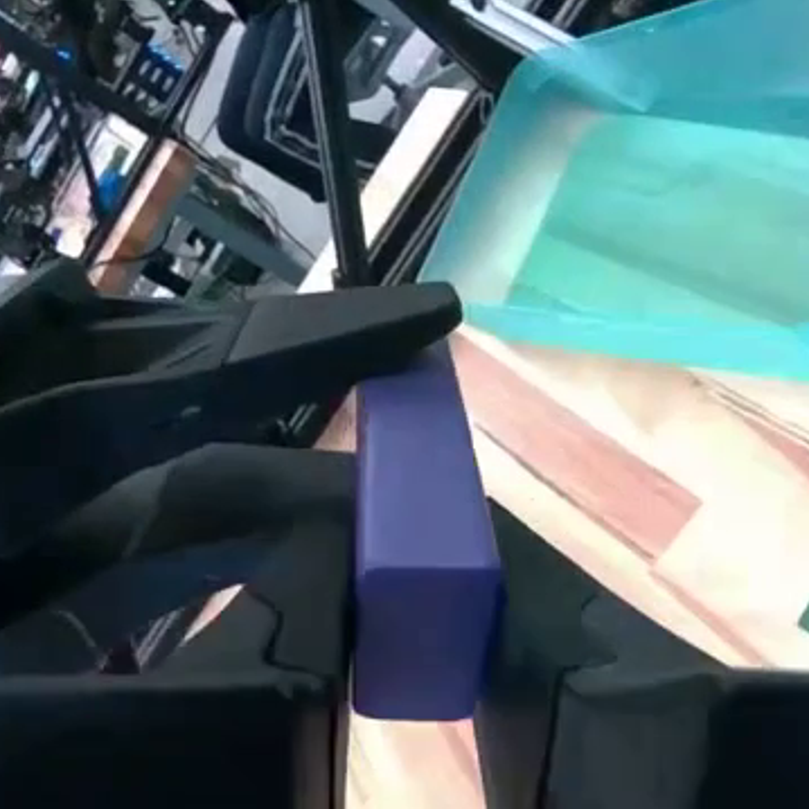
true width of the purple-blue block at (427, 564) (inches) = 0.6
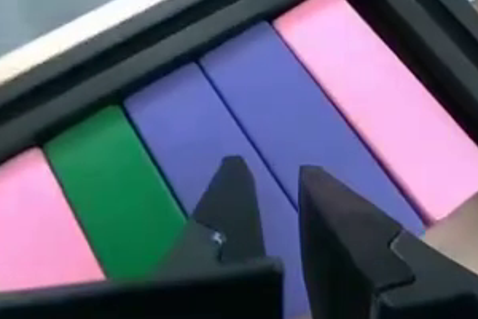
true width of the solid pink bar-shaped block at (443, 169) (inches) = 0.9
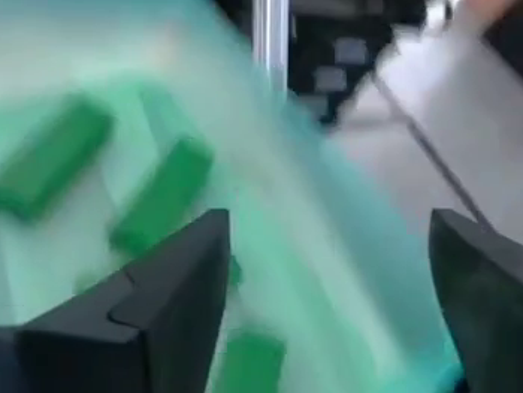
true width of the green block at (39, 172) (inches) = 1.2
